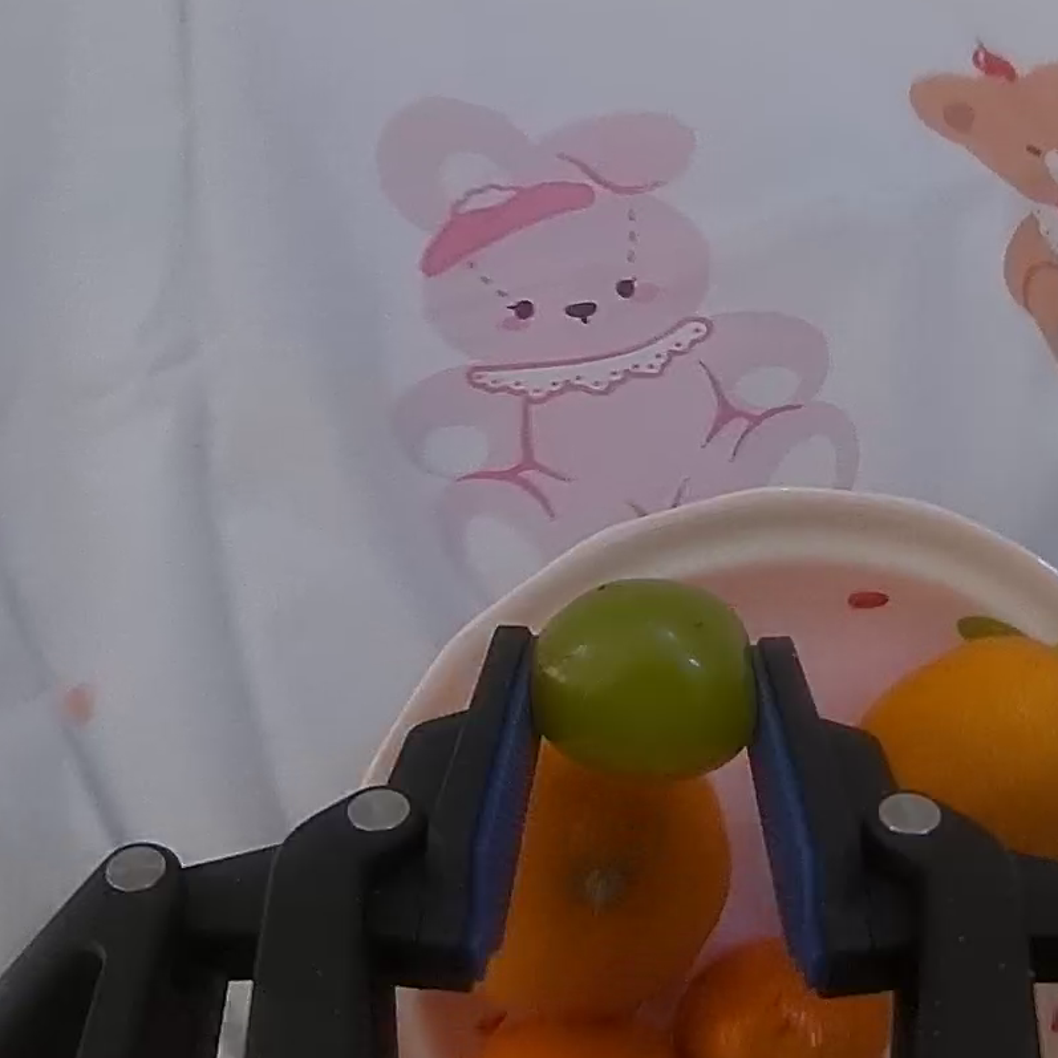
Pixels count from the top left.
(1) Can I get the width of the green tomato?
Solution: 3.0 cm
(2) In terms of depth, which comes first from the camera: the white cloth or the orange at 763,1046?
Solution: the orange
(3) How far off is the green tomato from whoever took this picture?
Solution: 10.4 cm
